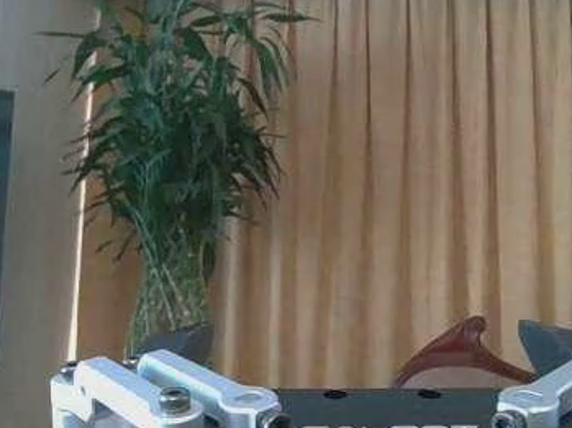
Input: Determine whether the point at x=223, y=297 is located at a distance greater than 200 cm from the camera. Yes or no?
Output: Yes.
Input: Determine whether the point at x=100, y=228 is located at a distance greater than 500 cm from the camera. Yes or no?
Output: No.
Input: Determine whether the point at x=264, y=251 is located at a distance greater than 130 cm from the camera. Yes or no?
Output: Yes.
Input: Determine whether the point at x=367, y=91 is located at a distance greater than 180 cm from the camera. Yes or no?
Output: Yes.
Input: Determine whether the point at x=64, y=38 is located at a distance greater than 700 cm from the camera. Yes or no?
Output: No.
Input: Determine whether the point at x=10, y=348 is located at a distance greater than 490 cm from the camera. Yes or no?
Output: No.
